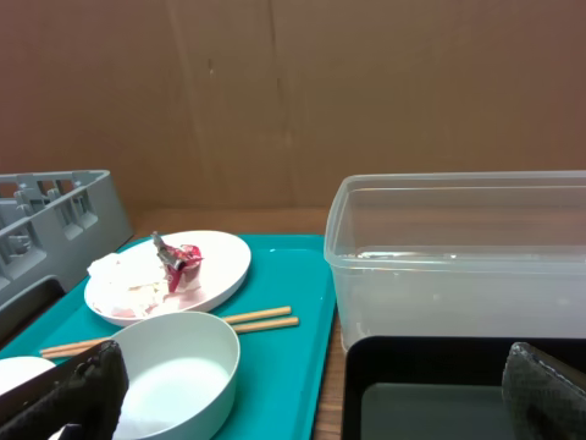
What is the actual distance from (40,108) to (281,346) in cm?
60.6

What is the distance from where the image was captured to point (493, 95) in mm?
509

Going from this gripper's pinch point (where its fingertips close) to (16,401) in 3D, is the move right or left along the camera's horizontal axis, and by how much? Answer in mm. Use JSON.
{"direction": "left", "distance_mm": 50}

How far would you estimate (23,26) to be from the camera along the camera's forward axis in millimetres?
622

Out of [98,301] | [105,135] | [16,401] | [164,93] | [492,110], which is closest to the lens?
[16,401]

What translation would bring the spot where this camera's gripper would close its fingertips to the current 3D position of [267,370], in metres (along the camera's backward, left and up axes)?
(-0.241, 0.025, -0.093)

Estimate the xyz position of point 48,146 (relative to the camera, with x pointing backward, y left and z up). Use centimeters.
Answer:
(-71.6, 43.1, 13.0)

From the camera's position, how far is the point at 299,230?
0.576 metres

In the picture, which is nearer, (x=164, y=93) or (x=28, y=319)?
(x=28, y=319)

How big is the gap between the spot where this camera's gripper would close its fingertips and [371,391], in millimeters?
238

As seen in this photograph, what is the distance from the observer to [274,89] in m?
0.575

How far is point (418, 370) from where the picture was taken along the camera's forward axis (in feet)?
0.989

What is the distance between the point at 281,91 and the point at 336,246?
322mm

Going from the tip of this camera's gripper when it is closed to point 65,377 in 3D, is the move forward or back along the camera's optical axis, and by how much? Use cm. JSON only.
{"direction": "back", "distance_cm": 1.9}

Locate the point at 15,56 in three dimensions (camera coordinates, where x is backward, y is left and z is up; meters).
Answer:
(-0.651, 0.444, 0.261)

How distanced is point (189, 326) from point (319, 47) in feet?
1.300

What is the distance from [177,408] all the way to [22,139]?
2.103 feet

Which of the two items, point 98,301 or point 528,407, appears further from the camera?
point 98,301

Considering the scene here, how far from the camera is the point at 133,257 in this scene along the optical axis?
512 mm

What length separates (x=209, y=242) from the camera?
0.520m

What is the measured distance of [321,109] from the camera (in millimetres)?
572

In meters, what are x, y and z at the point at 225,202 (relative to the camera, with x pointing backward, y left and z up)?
(-0.680, 0.114, 0.030)

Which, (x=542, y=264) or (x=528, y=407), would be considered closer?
(x=528, y=407)

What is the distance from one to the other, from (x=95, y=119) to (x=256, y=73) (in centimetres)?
29.3

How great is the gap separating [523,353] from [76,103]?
73.9cm

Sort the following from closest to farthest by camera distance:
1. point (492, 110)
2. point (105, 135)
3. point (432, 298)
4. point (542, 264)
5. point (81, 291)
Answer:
point (542, 264) < point (432, 298) < point (81, 291) < point (492, 110) < point (105, 135)

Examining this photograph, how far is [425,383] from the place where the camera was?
0.996 feet
